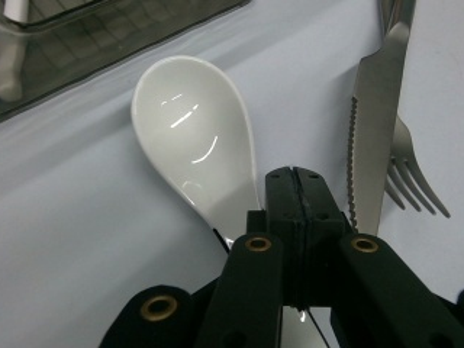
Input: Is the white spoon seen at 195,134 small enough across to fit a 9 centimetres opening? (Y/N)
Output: Y.
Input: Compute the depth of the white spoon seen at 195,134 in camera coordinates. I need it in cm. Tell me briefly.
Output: The distance from the camera to the white spoon seen at 195,134 is 13.0 centimetres.
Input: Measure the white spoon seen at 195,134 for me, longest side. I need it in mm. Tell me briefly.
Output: End to end, the white spoon seen at 195,134 spans about 63 millimetres.
